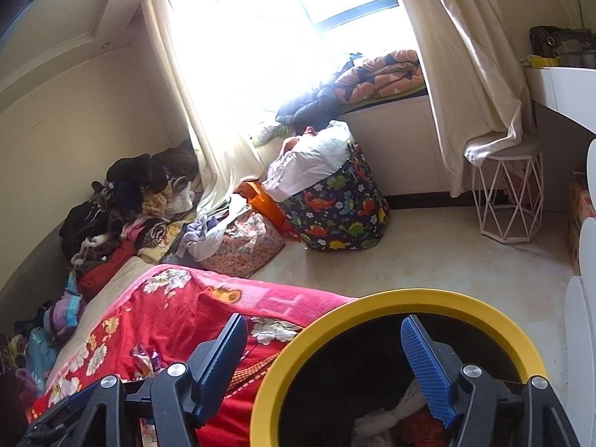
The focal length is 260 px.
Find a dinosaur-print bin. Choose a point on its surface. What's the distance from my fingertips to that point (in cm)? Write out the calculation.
Where the fingertips would meet: pixel (326, 324), depth ≈ 12.9 cm
Dinosaur-print bin: pixel (343, 212), depth ≈ 117.0 cm
Forward = object depth - fingertip depth = 117.0 - 12.9 = 104.1 cm
Right of the fingertips ≈ 8.5 cm
Down from the fingertips ≈ -22.6 cm
Straight-line distance = √(forward² + right² + down²) = √(104.1² + 8.5² + (-22.6)²) = 106.9 cm
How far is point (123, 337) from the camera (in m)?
0.432
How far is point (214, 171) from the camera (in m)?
1.622
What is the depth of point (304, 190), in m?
1.123
